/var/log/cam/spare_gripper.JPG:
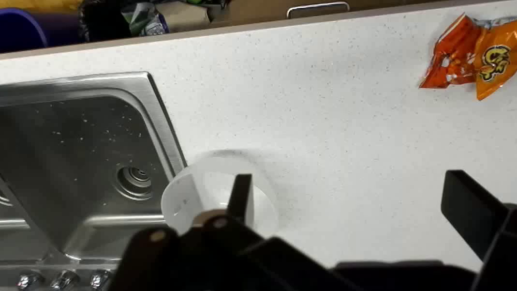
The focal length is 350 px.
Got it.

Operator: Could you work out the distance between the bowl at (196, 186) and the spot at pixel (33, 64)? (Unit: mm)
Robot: 333
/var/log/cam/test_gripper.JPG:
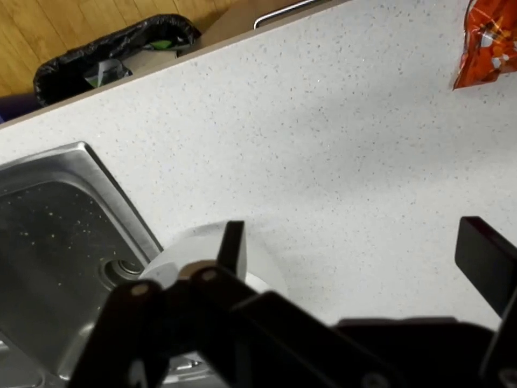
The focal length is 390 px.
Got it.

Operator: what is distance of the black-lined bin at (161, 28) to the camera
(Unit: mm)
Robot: 784
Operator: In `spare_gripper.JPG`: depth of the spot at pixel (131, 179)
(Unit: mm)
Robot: 891
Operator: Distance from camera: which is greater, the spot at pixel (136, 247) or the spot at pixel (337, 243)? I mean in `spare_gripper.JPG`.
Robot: spot at pixel (337, 243)
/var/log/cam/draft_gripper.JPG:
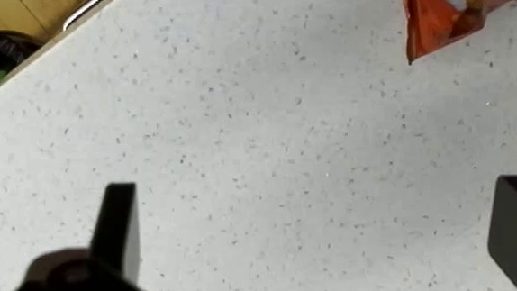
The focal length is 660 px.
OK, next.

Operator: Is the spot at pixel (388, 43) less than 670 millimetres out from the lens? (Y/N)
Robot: Y
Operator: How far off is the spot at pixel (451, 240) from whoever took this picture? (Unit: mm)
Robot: 382
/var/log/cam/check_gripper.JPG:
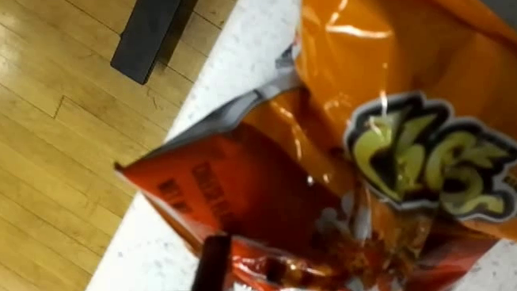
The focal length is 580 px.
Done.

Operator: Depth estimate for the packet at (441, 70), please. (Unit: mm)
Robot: 128
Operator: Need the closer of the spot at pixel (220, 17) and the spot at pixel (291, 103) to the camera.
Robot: spot at pixel (291, 103)
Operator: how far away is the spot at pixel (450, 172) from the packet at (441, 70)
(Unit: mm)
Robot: 25
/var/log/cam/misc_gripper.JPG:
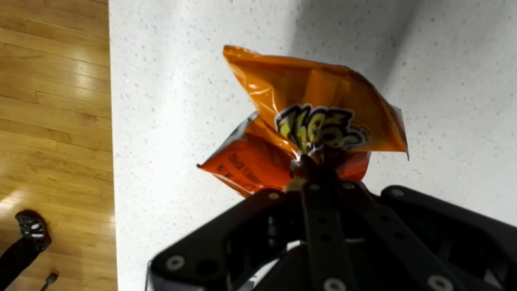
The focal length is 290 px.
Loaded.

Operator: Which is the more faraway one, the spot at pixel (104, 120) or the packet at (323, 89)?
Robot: spot at pixel (104, 120)
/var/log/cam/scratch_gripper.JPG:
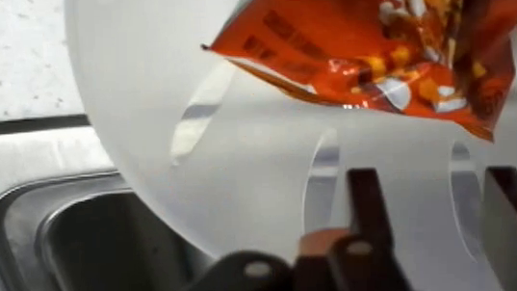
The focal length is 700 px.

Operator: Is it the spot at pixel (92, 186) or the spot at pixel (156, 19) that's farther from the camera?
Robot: spot at pixel (92, 186)
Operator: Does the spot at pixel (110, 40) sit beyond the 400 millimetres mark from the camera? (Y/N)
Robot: N
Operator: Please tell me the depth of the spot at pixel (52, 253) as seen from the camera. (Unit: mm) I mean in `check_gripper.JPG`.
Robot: 1343
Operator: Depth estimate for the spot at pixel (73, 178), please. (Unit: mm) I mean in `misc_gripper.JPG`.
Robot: 1478
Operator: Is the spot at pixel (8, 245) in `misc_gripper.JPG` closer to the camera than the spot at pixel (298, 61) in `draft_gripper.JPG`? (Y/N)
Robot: N
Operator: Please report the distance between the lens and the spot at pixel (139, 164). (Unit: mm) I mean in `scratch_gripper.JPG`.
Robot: 208
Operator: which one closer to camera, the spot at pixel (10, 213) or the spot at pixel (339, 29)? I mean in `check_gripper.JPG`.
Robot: spot at pixel (339, 29)
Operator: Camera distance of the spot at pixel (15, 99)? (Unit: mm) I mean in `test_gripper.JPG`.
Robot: 1013
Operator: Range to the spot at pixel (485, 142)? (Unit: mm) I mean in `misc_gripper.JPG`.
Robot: 297
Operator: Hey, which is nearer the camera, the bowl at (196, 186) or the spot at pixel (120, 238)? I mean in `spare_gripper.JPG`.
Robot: bowl at (196, 186)
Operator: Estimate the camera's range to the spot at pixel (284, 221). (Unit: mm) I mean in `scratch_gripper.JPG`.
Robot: 239
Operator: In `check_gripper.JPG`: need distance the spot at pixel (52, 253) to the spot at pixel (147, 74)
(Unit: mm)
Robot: 534
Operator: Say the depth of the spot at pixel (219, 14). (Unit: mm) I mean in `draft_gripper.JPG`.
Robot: 321
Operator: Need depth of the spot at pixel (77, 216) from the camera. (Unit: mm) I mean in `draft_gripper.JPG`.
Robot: 380
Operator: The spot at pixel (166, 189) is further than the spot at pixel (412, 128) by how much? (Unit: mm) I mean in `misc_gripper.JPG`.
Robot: 50
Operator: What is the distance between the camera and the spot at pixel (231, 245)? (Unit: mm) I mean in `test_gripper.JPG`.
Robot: 139
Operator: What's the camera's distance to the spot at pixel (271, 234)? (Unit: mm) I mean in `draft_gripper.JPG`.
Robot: 384
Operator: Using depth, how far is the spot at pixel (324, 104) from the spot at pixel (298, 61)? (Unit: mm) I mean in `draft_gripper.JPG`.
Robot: 28
